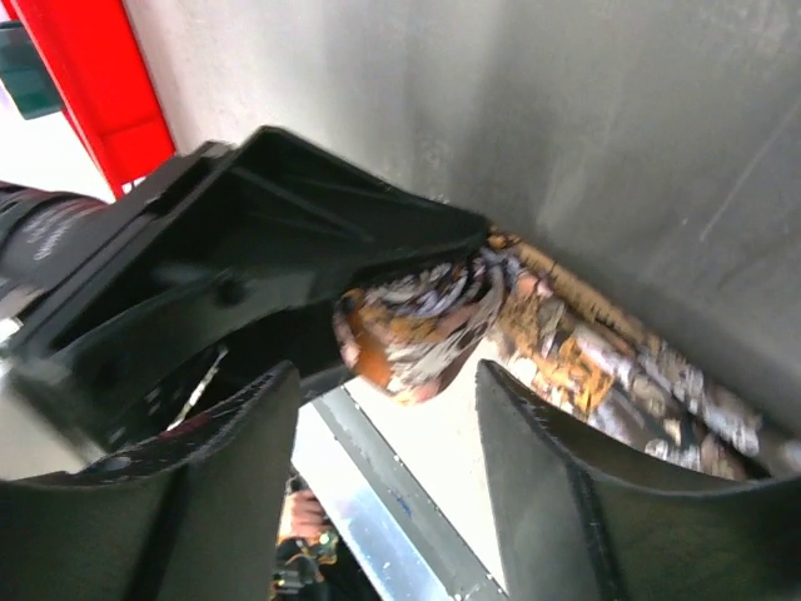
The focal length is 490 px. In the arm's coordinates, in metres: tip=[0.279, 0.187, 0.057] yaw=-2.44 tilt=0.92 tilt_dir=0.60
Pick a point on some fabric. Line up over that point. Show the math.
Fabric: pixel (407, 332)
Going straight down, the gripper lands at: (504, 301)
Gap right in the image ≈ -0.002 m
Gap up in the image ≈ 0.011 m, after correcting for the viewing angle (in raw pixels, the point is below the landing spot)
Image right, in the arm's axes = (cos(yaw), sin(yaw)) = (cos(-2.44), sin(-2.44)) = (-0.764, -0.645)
Image up, in the arm's axes = (-sin(yaw), cos(yaw)) = (0.645, -0.764)
Move = gap right * image right + gap up * image up = -0.002 * (-0.764, -0.645) + 0.011 * (0.645, -0.764) = (0.009, -0.007) m
New position = tip + move = (0.279, 0.187) + (0.009, -0.007) = (0.288, 0.180) m
Distance to move = sqrt(0.009^2 + (-0.007)^2) = 0.011 m
Already lined up (within 0.02 m)? 0.011 < 0.02, so yes
